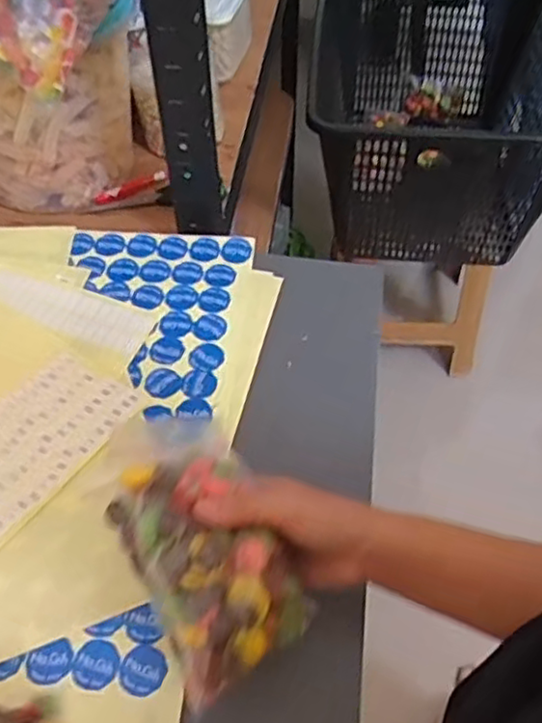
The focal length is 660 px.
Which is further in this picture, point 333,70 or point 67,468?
point 333,70

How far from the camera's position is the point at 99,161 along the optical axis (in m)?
0.705

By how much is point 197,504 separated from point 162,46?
358mm

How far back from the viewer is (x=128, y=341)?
1.832 feet

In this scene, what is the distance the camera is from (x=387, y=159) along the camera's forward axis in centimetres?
97.6

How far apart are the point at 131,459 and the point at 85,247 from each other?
0.238m

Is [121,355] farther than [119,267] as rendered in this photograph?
No

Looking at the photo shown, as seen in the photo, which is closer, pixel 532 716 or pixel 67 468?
pixel 532 716

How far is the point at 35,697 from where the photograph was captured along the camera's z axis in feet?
1.299

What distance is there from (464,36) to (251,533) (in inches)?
53.92

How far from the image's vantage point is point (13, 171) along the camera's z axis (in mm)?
678

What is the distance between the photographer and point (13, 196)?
715 mm

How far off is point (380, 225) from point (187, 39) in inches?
29.24

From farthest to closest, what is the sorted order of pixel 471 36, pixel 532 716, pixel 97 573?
pixel 471 36, pixel 97 573, pixel 532 716

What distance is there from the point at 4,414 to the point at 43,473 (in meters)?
0.065

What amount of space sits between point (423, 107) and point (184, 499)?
1.371 metres

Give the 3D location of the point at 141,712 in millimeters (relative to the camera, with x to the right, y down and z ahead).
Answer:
(-78, 211, 393)

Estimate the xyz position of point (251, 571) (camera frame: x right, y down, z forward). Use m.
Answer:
(-0.010, 0.107, 0.335)

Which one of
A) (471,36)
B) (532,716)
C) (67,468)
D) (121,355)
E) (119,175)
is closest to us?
(532,716)

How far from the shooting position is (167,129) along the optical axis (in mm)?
569

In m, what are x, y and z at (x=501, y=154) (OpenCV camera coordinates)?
(0.371, -0.334, 1.054)

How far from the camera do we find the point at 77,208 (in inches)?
28.88

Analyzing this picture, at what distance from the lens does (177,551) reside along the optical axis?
0.318m
